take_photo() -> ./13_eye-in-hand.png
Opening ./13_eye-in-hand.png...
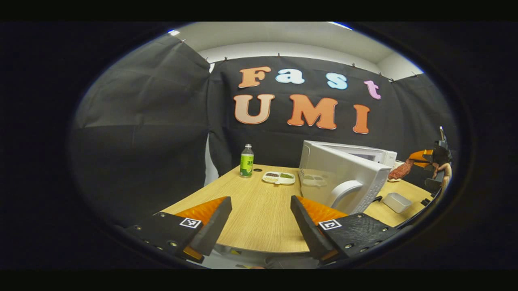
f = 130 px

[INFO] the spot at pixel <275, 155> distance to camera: 98.3cm
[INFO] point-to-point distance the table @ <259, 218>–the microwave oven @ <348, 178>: 27.3cm
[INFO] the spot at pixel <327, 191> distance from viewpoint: 23.4cm
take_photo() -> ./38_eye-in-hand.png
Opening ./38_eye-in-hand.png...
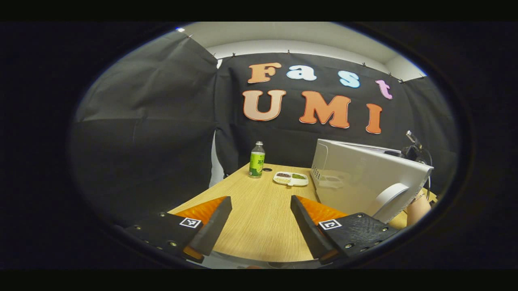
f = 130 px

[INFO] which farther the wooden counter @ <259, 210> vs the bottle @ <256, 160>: The bottle
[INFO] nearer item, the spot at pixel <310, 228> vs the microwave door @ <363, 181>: The spot at pixel <310, 228>
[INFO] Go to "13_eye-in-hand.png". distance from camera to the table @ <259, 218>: 32.1cm
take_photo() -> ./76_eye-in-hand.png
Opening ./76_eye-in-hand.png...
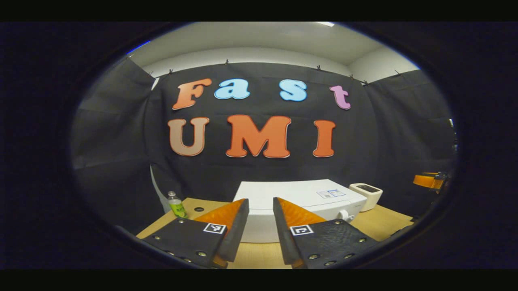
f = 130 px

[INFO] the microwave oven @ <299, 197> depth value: 37.6cm
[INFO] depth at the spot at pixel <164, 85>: 78.3cm
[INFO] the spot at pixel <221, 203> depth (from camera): 75.9cm
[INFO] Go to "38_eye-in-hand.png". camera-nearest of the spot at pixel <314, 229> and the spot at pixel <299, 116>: The spot at pixel <314, 229>
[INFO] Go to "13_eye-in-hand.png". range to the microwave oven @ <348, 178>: 16.6cm
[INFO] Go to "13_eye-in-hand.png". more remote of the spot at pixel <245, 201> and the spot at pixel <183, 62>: The spot at pixel <183, 62>
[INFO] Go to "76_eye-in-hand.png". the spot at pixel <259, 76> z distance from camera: 74.4cm
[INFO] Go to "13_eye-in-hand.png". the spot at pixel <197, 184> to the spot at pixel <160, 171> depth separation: 39.2cm
